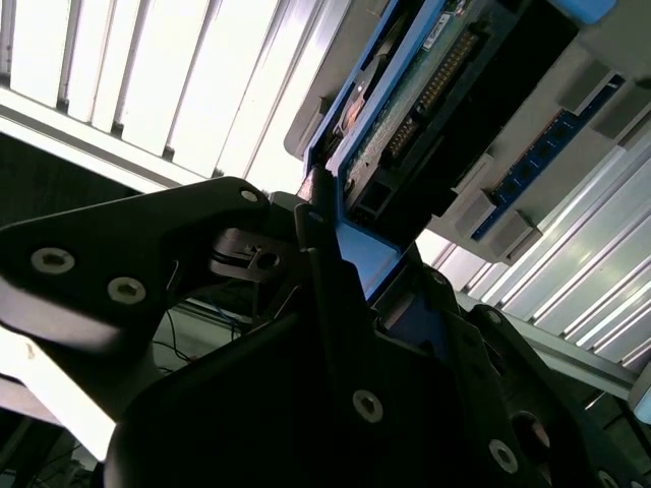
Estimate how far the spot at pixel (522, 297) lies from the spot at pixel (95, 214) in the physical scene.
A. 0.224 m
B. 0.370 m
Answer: B. 0.370 m
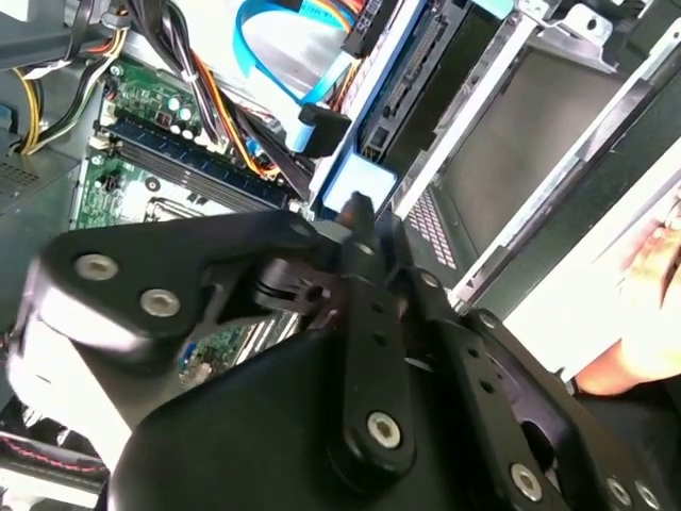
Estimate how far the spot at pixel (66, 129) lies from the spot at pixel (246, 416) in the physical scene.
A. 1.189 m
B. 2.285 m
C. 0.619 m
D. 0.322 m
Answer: D. 0.322 m
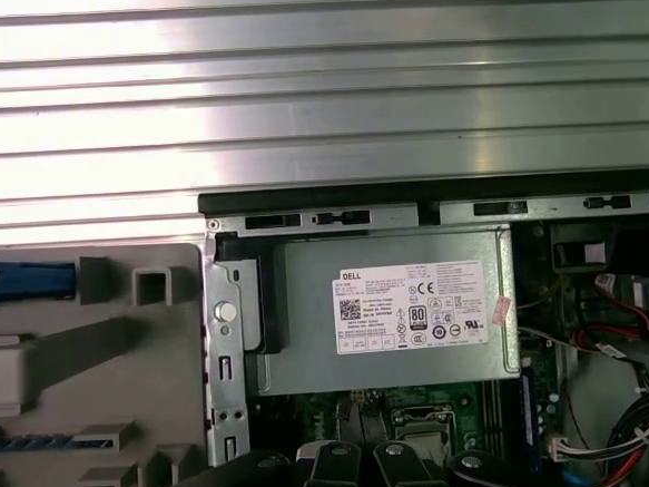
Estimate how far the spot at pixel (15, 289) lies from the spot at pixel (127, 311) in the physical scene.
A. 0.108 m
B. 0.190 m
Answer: A. 0.108 m
